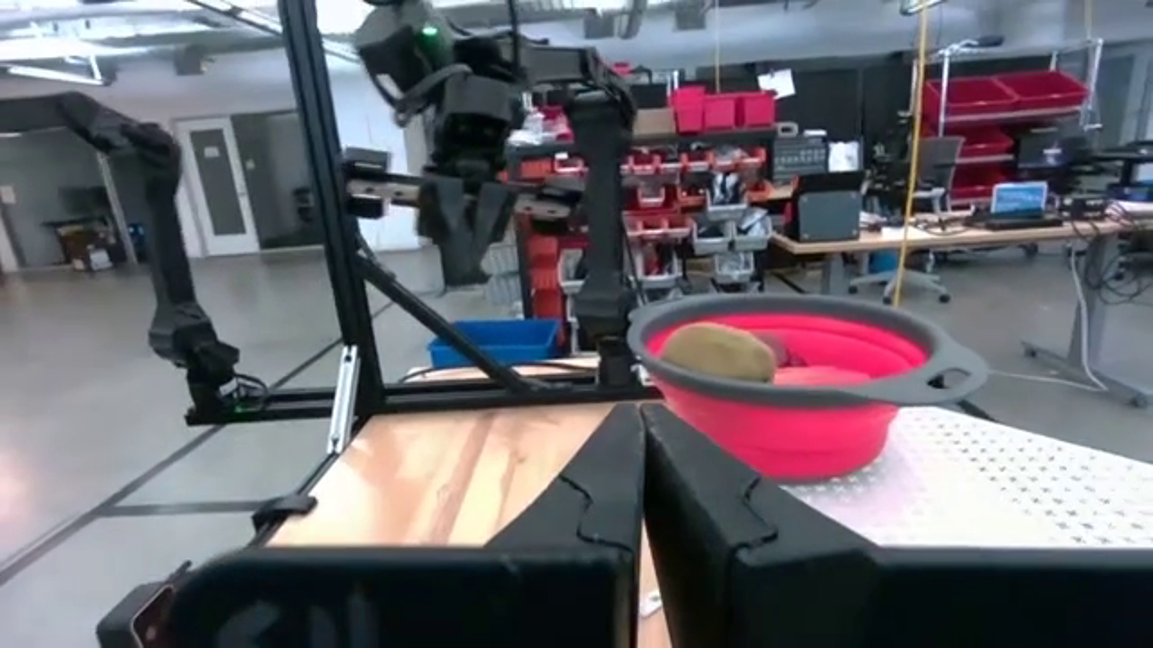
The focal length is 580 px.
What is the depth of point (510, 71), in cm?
50.3
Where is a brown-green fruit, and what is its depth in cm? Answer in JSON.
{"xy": [714, 350], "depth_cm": 33.8}
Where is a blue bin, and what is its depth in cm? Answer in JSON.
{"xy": [517, 341], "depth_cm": 284.2}
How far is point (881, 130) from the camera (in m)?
4.954
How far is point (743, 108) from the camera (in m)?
2.343
